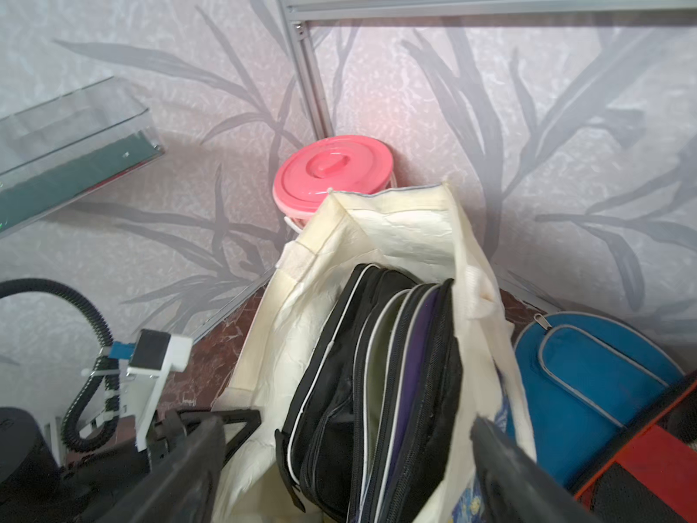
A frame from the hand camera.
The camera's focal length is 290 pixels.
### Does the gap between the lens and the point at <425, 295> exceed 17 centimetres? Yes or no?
yes

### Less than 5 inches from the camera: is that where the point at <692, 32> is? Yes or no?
no

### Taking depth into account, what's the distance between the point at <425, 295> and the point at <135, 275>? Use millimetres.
523 millimetres

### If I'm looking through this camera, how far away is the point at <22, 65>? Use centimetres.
34.8 centimetres

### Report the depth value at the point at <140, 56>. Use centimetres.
41.8 centimetres

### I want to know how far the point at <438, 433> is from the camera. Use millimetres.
243 millimetres

